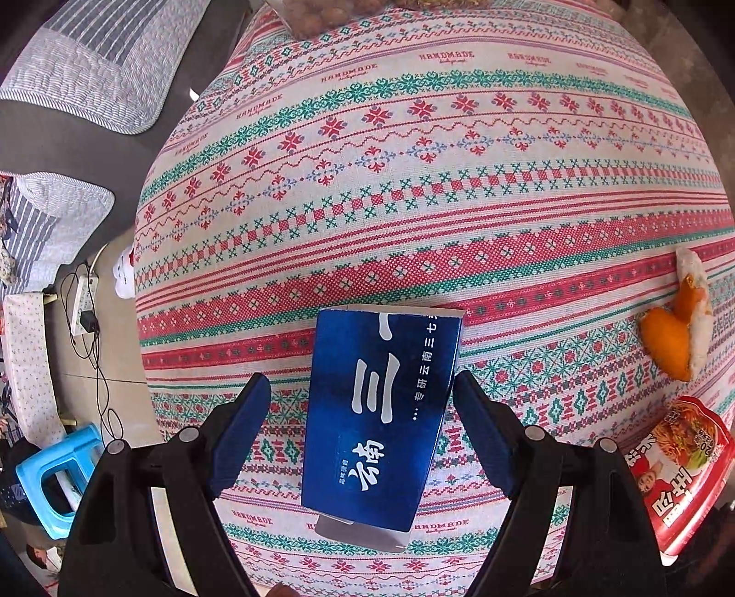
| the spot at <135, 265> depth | 0.187 m. |
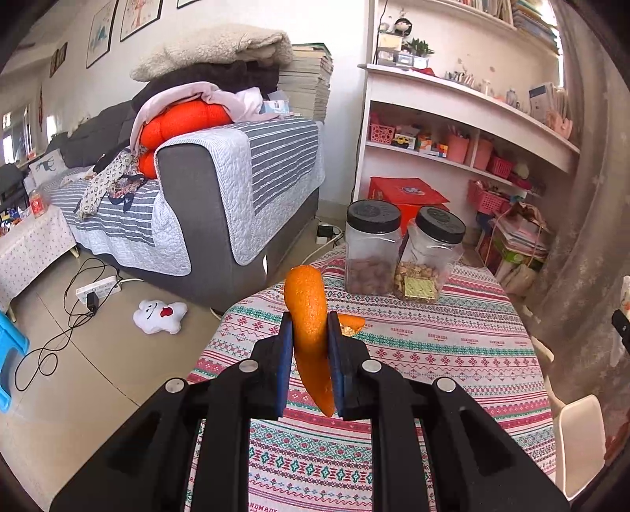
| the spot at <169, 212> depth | 0.500 m. |
